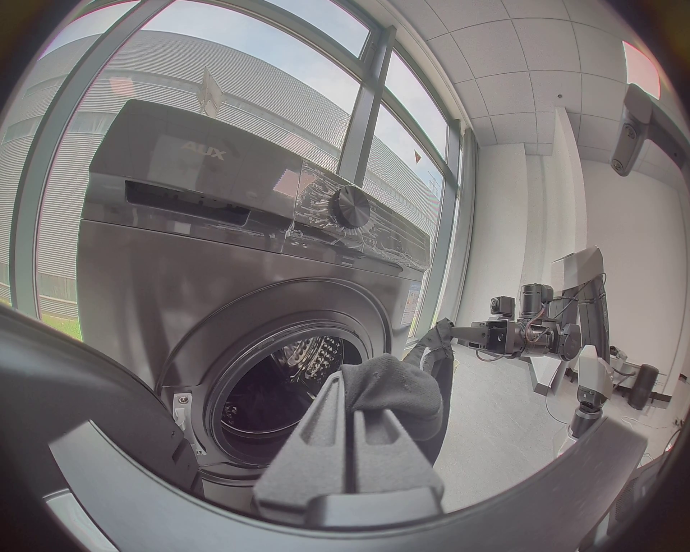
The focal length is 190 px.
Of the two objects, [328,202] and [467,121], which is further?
[467,121]

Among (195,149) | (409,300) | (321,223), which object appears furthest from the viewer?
(409,300)

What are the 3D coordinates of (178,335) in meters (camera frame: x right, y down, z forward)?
(-0.170, 0.061, 0.147)

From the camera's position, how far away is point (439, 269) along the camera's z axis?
1.948 metres

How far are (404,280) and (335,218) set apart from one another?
0.750 ft

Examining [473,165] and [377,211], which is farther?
[473,165]

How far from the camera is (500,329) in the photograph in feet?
0.711

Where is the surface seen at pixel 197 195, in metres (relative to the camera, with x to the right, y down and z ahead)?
(-0.131, -0.072, 0.132)

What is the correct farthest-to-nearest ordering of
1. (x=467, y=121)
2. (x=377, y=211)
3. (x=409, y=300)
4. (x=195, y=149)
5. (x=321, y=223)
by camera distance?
(x=467, y=121)
(x=409, y=300)
(x=377, y=211)
(x=321, y=223)
(x=195, y=149)

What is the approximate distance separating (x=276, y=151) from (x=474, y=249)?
248.9 cm

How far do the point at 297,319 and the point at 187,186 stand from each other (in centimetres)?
20.1

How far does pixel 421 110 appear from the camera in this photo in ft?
4.410

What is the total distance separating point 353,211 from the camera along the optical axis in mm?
244

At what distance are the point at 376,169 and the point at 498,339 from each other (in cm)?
120.1

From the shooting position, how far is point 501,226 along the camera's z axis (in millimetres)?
1822

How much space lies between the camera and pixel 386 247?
0.318 metres

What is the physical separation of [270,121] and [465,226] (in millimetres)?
2156

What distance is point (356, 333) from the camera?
0.330 metres

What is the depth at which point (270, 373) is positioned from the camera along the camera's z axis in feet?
1.732

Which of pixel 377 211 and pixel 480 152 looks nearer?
pixel 377 211

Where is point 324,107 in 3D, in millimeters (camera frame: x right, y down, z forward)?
(-115, -984, 856)

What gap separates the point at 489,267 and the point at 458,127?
186.4cm

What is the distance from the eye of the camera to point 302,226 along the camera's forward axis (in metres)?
0.210
